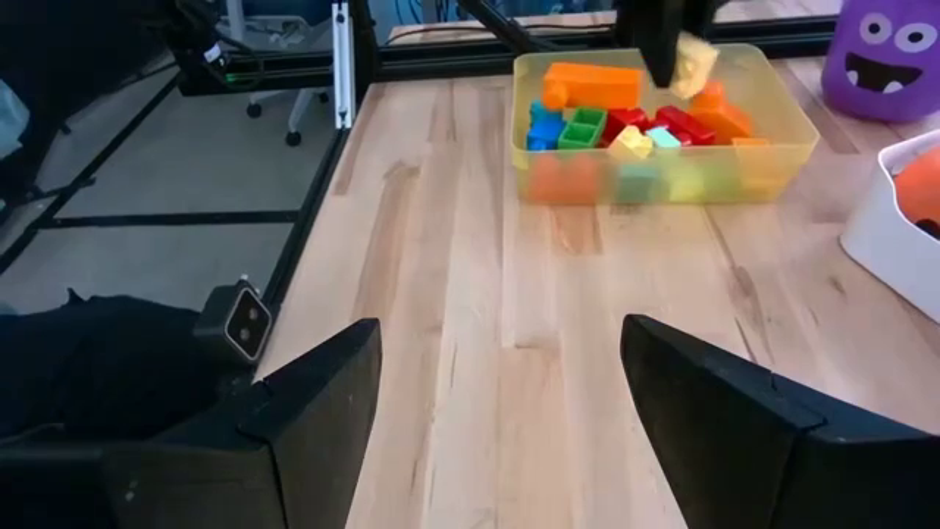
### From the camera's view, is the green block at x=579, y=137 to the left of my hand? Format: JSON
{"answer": false}

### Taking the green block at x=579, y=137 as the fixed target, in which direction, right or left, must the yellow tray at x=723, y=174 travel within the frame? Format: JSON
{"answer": "left"}

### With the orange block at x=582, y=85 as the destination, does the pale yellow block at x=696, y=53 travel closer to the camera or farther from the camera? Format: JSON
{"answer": "farther"}

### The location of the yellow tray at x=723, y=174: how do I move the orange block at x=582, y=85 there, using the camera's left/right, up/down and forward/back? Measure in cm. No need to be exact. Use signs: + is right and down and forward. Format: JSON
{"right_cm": 11, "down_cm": 10, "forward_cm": -7}

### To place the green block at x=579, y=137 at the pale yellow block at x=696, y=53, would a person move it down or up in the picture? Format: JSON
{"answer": "up"}

